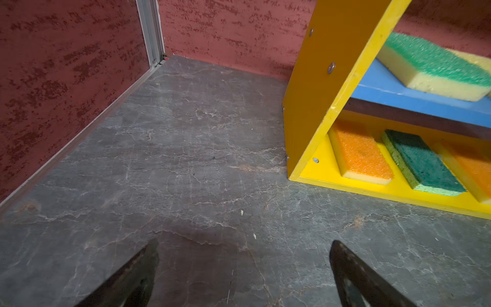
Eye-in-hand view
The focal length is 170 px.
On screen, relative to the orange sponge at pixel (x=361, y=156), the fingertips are lower.
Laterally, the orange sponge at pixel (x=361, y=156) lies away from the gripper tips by 18 cm right.
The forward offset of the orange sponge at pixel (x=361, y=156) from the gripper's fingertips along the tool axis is 17 cm.
